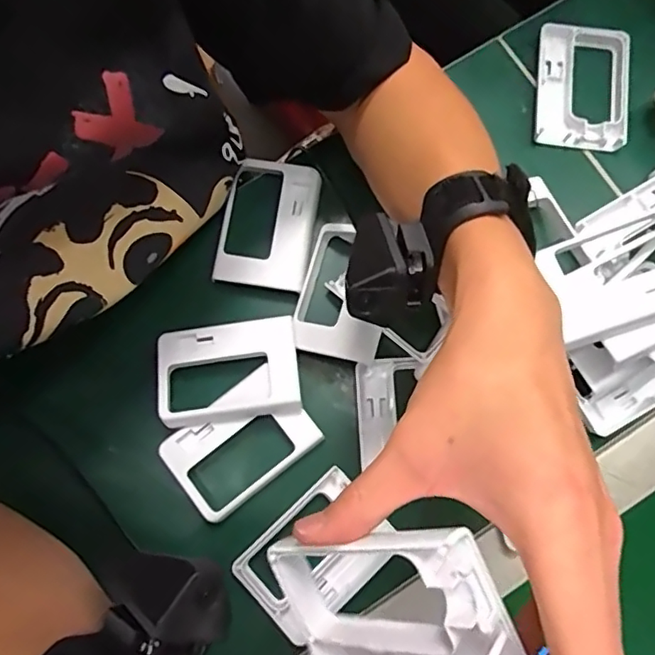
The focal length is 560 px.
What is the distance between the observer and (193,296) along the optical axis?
1.416 ft

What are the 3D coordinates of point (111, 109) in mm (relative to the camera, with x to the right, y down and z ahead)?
(-91, -91, 236)

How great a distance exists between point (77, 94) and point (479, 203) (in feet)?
0.574

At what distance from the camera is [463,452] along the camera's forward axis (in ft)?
0.606

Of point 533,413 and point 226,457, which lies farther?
point 226,457

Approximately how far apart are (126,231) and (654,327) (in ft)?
1.032

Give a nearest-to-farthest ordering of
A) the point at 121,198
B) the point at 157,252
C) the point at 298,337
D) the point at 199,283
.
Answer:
the point at 121,198, the point at 157,252, the point at 298,337, the point at 199,283

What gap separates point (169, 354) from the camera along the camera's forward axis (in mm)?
381

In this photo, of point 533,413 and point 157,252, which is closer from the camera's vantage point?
point 533,413

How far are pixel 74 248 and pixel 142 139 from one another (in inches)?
3.19

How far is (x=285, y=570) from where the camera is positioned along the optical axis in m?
0.232

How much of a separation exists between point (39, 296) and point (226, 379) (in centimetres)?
13.7

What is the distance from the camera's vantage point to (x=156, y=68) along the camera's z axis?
243mm

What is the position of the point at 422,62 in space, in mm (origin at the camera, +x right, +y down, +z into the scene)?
(57, -159, 337)

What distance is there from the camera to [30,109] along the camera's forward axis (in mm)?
219

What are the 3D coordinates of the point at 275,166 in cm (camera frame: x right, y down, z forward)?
(-3.8, -11.8, 41.1)

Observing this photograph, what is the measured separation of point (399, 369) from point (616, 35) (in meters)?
0.306

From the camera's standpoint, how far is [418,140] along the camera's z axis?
1.040ft

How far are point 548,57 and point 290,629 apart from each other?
455 mm

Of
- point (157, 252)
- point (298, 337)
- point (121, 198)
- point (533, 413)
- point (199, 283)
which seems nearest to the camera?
point (533, 413)

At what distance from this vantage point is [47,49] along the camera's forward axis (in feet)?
0.709

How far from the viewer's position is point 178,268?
43.1 centimetres

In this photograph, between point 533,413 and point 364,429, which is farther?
point 364,429
